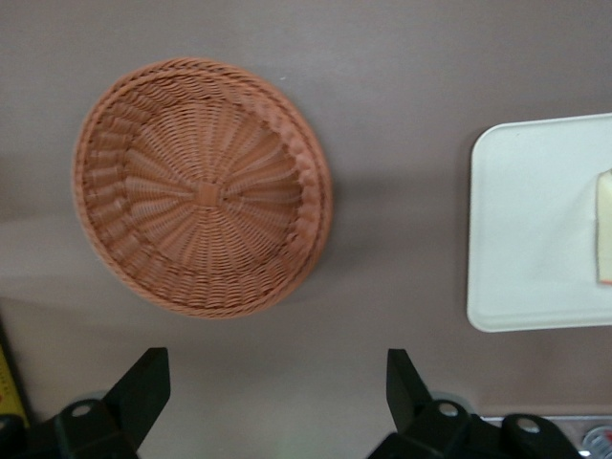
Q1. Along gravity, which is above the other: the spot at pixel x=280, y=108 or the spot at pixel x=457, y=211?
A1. Of the spot at pixel x=280, y=108 and the spot at pixel x=457, y=211, the spot at pixel x=280, y=108 is higher.

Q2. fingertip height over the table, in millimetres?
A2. To bring its tips level with the table, the hand must descend 312 millimeters.

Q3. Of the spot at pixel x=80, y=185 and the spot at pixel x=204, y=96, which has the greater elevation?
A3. Of the spot at pixel x=80, y=185 and the spot at pixel x=204, y=96, the spot at pixel x=80, y=185 is higher.

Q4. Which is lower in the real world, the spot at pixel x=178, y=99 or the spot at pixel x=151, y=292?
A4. The one that's lower is the spot at pixel x=178, y=99.

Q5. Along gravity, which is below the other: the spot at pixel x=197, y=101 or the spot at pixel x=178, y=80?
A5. The one that's lower is the spot at pixel x=197, y=101.

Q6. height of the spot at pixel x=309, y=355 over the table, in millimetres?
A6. The spot at pixel x=309, y=355 is 0 millimeters above the table.

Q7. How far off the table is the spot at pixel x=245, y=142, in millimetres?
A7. Relative to the table, the height of the spot at pixel x=245, y=142 is 15 millimeters.

